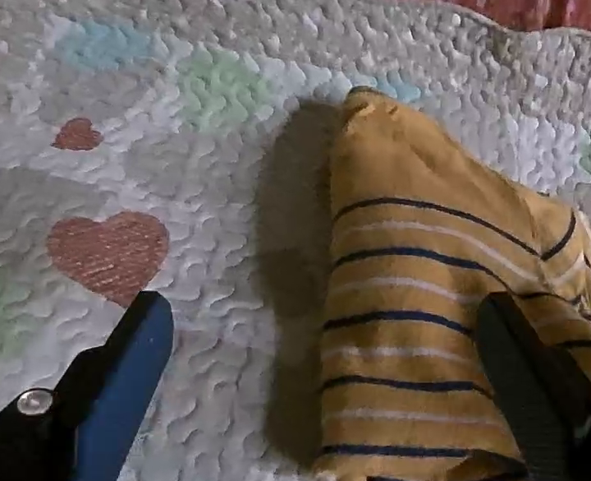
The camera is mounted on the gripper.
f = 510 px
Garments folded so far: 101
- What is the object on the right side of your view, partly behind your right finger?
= It is a folded piece of striped fabric that looks like a garment.
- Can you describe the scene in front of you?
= I see a mustard-yellow cloth item with navy and pale stripes, folded and lying on a light quilted cover printed with hearts and soft patches of color. My two dark gripper fingers reach in from the bottom, one on the left and one on the right over the cloth. A bit of reddish material shows at the top right corner.
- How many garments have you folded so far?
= I have folded 101 garments so far.
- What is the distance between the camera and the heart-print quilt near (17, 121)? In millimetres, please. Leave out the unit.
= 425
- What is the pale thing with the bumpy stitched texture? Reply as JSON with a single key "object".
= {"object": "quilted blanket"}
